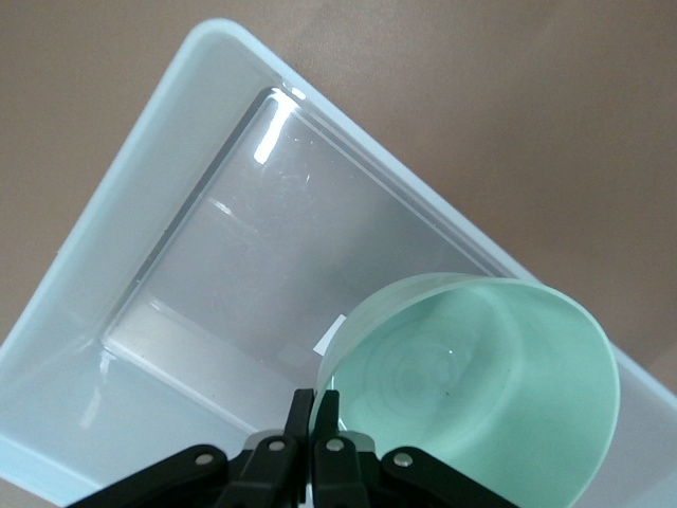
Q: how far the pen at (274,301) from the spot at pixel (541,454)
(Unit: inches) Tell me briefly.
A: There isn't a pen in this view.
